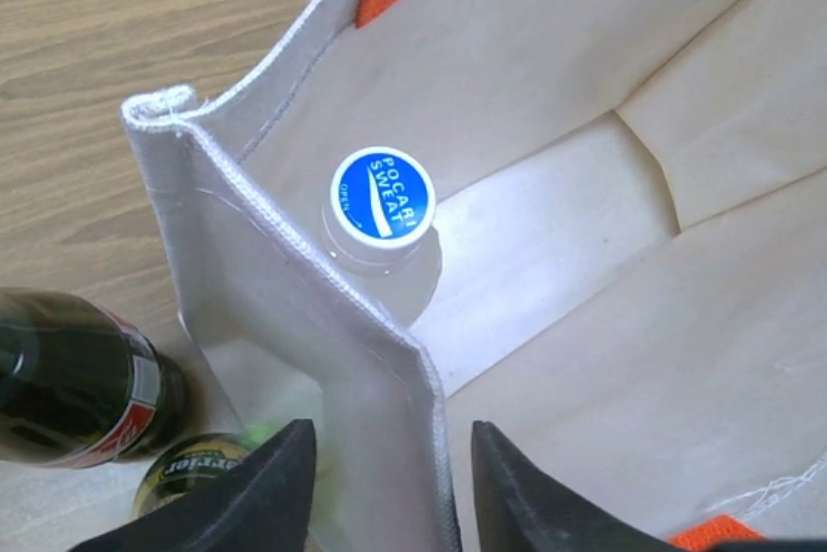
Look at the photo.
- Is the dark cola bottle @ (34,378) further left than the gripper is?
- yes
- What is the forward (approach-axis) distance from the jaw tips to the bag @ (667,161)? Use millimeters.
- approx. 270 millimeters
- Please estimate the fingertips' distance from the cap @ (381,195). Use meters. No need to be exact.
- approx. 0.06 meters
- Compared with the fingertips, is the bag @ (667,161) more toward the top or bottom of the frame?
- top
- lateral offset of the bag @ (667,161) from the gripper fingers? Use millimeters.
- right by 170 millimeters
